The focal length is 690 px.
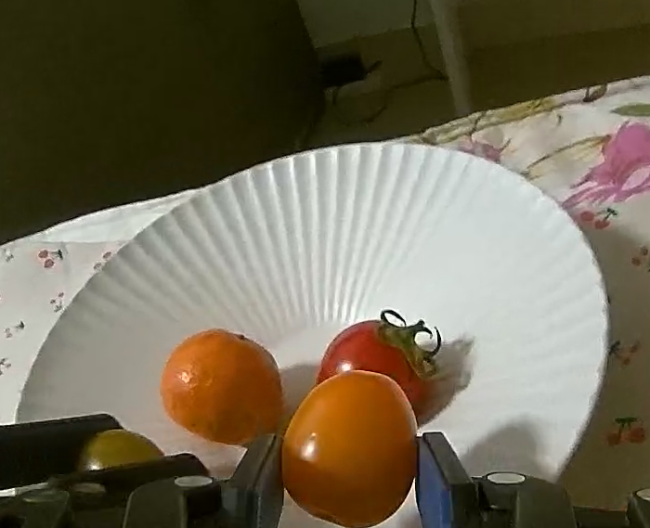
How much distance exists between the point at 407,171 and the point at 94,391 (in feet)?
0.50

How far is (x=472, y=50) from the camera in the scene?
1.16 meters

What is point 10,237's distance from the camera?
16.99 inches

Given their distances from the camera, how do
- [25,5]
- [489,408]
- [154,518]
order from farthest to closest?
[25,5] → [489,408] → [154,518]

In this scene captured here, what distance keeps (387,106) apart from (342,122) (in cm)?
8.1

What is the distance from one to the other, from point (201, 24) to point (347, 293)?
1.744ft

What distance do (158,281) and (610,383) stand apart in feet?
0.61

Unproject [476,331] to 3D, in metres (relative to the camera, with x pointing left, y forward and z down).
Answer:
(-0.051, 0.228, 0.023)

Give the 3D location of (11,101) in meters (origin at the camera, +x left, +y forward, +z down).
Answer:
(0.219, 0.439, -0.115)

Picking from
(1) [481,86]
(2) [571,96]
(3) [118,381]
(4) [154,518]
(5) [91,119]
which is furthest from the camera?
(1) [481,86]

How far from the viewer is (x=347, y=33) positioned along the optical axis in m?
1.15

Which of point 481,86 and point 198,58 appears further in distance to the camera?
point 481,86

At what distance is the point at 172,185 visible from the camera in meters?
0.64

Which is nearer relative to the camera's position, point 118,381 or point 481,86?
point 118,381

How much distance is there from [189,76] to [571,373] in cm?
58.8

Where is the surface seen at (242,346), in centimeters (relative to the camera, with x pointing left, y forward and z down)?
(2.8, 22.9, 2.7)

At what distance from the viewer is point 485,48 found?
45.67 inches

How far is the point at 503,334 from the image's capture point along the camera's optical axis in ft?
0.71

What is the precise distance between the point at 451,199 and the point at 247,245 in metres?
0.09

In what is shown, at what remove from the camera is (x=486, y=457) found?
18.2cm

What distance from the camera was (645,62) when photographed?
1.00 meters

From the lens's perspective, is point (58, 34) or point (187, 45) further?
point (187, 45)

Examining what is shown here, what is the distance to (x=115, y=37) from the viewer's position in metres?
0.56
